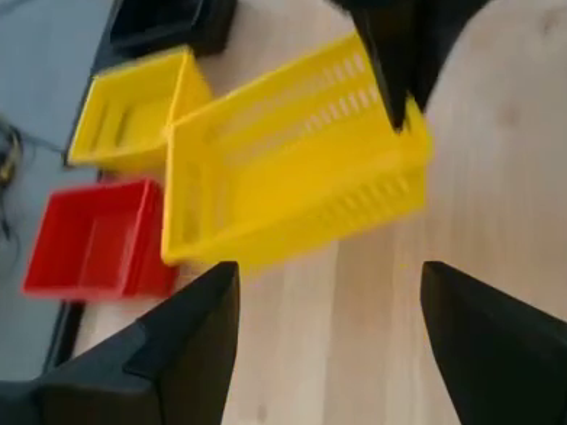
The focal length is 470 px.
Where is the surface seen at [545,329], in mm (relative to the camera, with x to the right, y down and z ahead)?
(39, 17, 69)

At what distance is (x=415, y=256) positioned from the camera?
349 millimetres

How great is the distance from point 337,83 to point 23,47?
3380mm

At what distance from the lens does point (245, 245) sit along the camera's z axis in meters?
0.254

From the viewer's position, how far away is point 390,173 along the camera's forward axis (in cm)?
21.9

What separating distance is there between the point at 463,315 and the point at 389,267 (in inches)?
10.91

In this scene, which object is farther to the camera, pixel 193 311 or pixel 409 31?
pixel 409 31

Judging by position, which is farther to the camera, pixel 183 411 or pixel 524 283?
pixel 524 283

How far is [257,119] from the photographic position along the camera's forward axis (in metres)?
0.311

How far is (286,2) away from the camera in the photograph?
527mm

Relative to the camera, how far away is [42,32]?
295.3cm

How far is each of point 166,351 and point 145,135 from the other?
0.522 metres

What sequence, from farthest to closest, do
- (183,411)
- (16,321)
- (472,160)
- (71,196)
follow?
(16,321), (71,196), (472,160), (183,411)

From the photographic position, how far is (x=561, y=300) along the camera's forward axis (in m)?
0.290

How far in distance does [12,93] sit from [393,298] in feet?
10.426

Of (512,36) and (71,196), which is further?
(71,196)

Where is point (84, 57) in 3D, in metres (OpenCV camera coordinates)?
(-1.093, -0.854, 2.568)

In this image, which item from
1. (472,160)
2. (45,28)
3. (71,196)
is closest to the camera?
(472,160)

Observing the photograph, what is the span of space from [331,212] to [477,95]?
0.671ft

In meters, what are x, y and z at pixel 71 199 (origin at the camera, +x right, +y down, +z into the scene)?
(-0.223, -0.014, 0.495)

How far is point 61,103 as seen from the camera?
2518 mm

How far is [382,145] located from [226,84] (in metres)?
0.296

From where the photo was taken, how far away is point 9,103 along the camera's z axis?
285.1 centimetres
